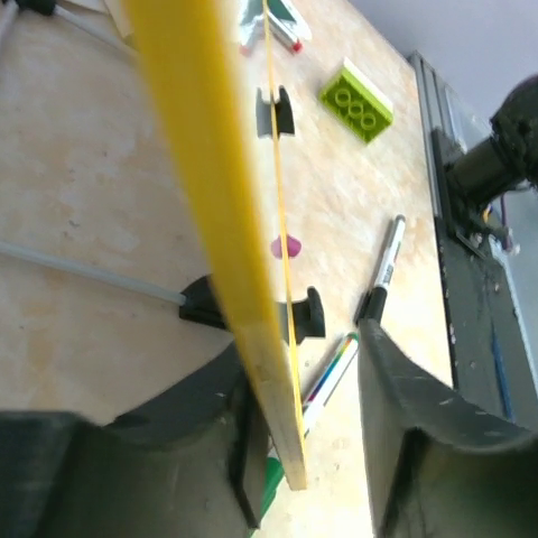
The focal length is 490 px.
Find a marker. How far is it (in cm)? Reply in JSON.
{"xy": [372, 302], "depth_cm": 31.3}
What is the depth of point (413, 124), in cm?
57.4
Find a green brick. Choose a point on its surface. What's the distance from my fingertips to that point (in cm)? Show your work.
Where the fingertips would meet: pixel (312, 332), depth: about 14.9 cm
Green brick: pixel (355, 101), depth: about 42.7 cm
Ahead = object depth - fingertip depth = 42.7 - 14.9 = 27.8 cm
Right of the fingertips: about 3.8 cm
Down from the fingertips: about -16.7 cm
Total distance = sqrt(ahead^2 + right^2 + down^2) = sqrt(27.8^2 + 3.8^2 + (-16.7)^2) = 32.7 cm
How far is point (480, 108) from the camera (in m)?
0.818
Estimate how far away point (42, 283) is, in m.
0.178
